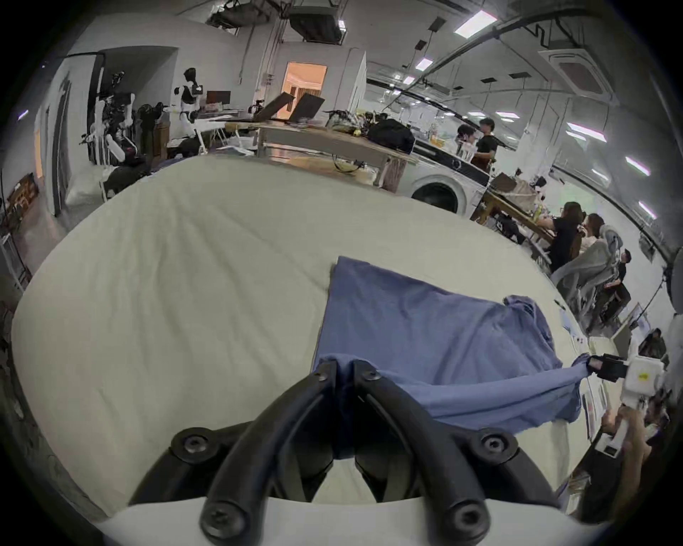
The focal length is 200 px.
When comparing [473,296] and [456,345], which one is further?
[473,296]

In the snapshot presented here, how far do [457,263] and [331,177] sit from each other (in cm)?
59.6

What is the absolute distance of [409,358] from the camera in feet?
0.812

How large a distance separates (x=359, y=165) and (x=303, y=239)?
1387mm

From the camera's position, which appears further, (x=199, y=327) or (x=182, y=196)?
(x=182, y=196)

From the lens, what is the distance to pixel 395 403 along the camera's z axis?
68mm

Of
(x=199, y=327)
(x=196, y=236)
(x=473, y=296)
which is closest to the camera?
(x=199, y=327)

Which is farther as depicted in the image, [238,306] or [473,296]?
[473,296]

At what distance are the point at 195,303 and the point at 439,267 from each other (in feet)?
1.618

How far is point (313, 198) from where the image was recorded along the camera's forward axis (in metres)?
0.559

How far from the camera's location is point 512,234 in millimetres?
3037

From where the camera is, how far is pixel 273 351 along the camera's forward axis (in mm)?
217

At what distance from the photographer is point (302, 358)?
8.69 inches

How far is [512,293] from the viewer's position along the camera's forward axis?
1.543 ft

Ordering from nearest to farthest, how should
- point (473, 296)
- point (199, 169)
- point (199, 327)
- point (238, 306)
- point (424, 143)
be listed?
point (199, 327), point (238, 306), point (473, 296), point (199, 169), point (424, 143)

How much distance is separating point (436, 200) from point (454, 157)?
306mm

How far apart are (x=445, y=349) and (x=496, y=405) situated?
11.7cm

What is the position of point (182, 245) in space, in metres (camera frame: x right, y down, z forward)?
(-0.286, -0.051, 0.288)

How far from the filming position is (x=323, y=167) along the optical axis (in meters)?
1.373

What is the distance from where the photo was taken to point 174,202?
37.3 cm

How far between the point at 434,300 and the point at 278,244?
30.0 centimetres

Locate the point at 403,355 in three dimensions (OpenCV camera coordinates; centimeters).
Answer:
(8.3, 11.0, 25.0)

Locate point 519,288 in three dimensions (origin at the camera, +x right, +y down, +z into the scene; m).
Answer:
(0.595, 0.050, 0.509)
